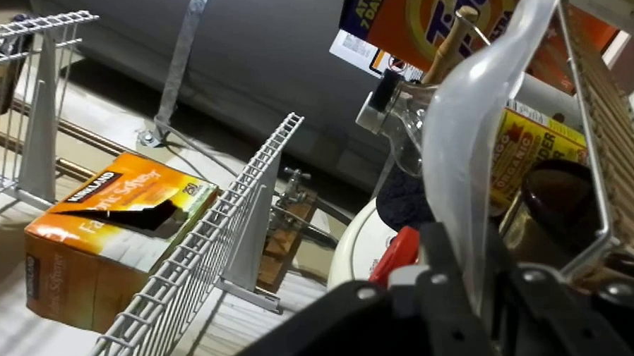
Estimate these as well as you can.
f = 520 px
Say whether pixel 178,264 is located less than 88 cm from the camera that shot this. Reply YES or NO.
YES
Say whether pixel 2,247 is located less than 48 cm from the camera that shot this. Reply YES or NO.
NO
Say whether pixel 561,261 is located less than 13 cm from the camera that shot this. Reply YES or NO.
NO
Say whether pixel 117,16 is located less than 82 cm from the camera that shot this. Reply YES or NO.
NO
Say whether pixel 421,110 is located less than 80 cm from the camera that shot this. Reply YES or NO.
YES
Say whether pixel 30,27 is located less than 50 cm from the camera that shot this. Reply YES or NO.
NO
